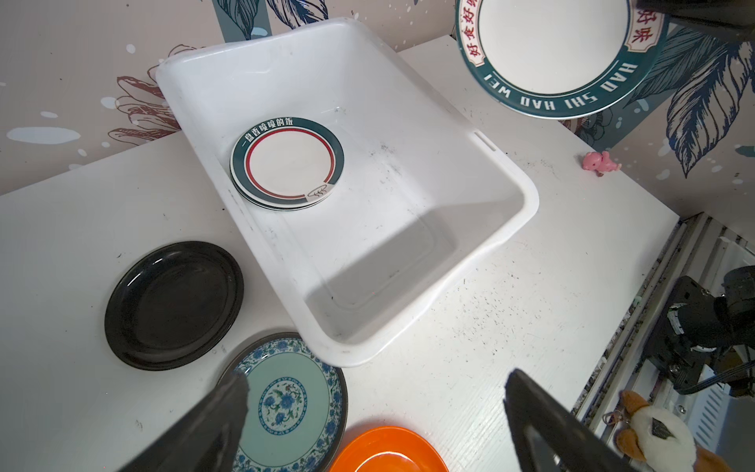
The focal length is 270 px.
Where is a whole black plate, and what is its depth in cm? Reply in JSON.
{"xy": [173, 304], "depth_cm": 33.7}
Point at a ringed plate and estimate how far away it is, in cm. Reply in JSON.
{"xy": [288, 163], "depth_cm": 45.2}
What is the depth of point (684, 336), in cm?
41.3
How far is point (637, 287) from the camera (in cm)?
46.2
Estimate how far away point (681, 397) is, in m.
0.385
